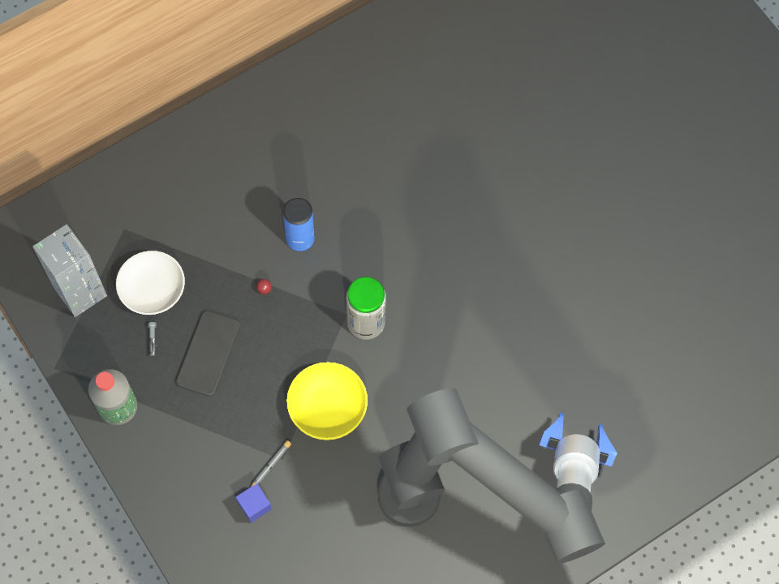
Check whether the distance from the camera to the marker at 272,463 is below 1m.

Nope.

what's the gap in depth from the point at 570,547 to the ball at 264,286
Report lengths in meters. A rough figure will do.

The difference in camera distance, the ball at 264,286 minus the point at 570,547, is 0.4m.

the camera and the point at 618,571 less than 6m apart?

Yep.

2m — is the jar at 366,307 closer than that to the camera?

Nope.

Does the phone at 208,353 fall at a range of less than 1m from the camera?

Nope.

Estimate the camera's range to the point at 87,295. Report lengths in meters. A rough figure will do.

The point at 87,295 sits 2.9m from the camera.

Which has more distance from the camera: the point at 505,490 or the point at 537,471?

Comparing the point at 505,490 and the point at 537,471, the more distant object is the point at 537,471.

